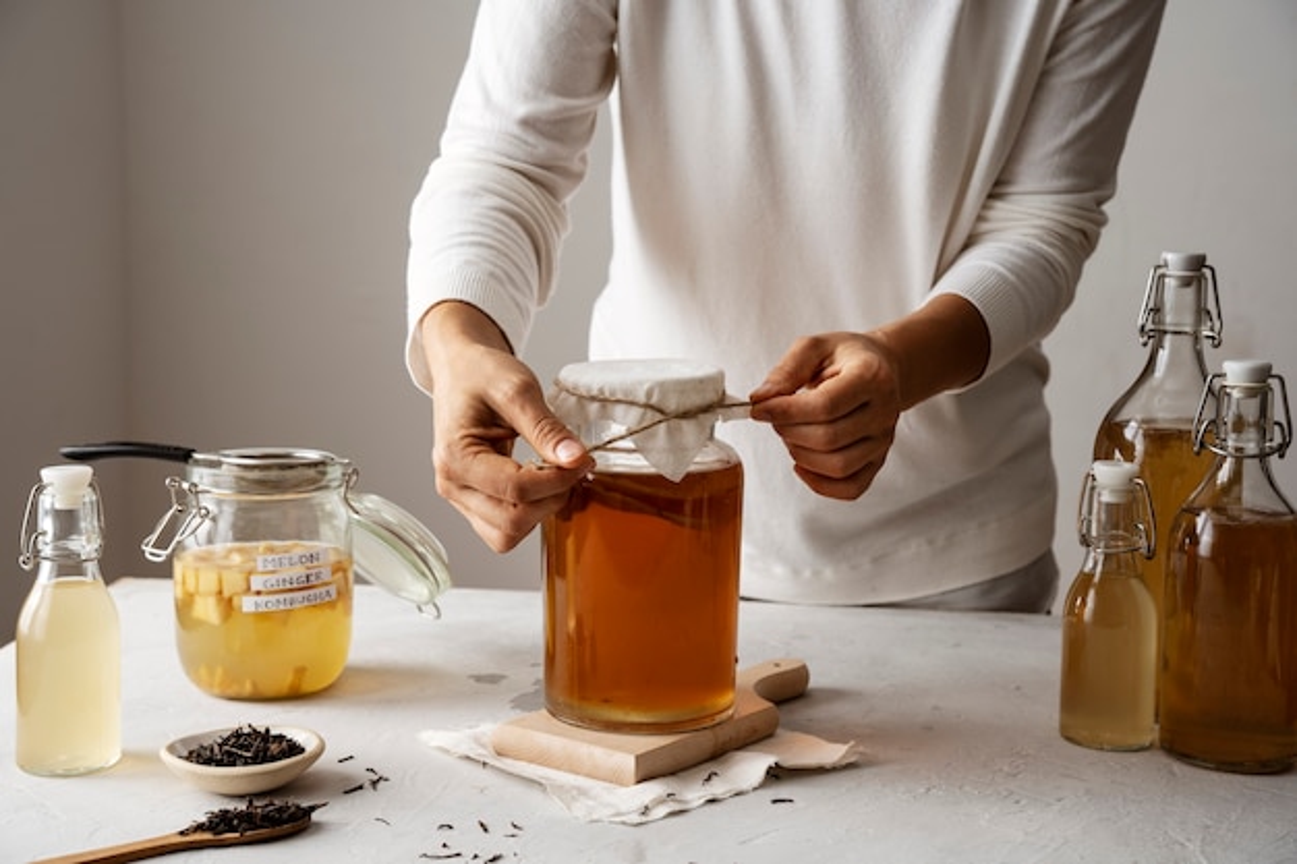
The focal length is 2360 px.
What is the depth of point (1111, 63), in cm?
190.5
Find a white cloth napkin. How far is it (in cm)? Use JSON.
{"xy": [655, 790], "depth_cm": 145.3}
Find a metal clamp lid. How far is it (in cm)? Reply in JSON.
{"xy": [398, 552], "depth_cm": 171.6}
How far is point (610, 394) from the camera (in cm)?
147.5
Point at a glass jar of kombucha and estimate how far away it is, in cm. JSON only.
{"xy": [643, 552], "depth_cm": 148.6}
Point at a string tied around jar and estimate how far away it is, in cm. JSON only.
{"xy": [645, 407], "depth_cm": 146.2}
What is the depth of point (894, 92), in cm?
192.0
